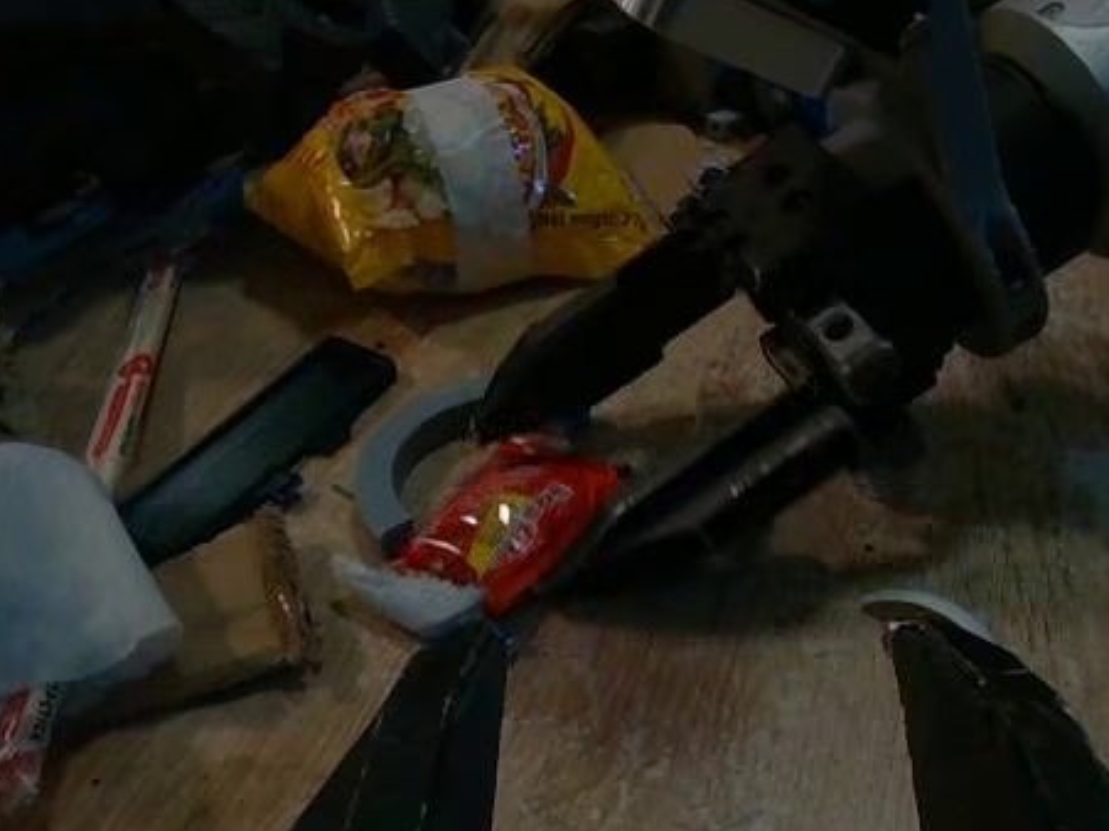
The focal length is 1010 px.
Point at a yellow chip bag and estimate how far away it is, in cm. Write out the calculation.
Pixel: (456, 168)
Opposite edges: (251, 211), (617, 163)
Size in the image = sqrt((617 - 251)^2 + (211 - 163)^2) = 369 px
Actual size: about 11.2 cm
Distance from the camera = focal length * actual size / size in the image = 1010 * 11.2 / 369 = 30.7 cm
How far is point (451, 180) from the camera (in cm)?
28.6
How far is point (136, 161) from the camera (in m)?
0.314
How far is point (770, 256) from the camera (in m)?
0.202
